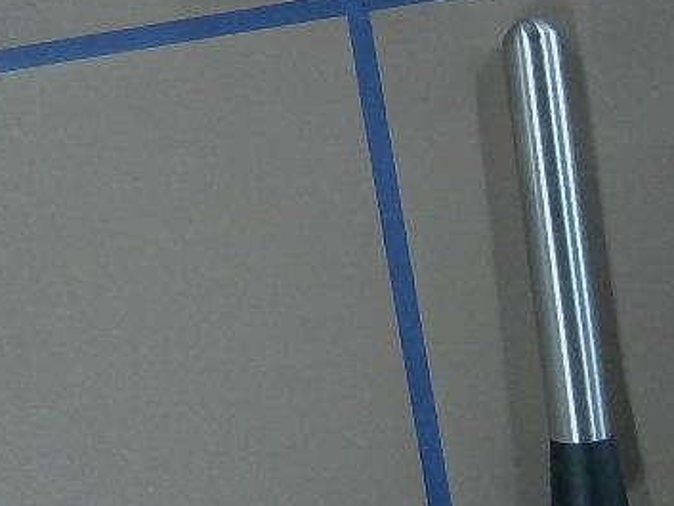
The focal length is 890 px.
Q: Where along the depth axis is point <615, 84>, counting from the camera? (Unit: centimetres) Leave out the unit.
A: 37.8
Q: How far are point <461, 71> and point <424, 228> from each other? (Unit: centimetres) Leave out the unit.
A: 6.9
Q: Under 80 cm from the camera, point <461, 71>? Answer yes or no.
A: yes
Q: Estimate the distance between the camera and point <400, 140>. (Unit: centimetres) Leave out the unit.
A: 38.0
Q: please estimate depth for point <117, 382>
(Unit: centimetres) Leave out the unit.
A: 38.8
Q: Guess how far point <424, 228> is from the lens. (Unit: centimetres) Leave out the unit.
A: 38.2
Q: What's the depth of point <419, 197> in this frame? (Unit: centimetres) Leave out the unit.
A: 38.1
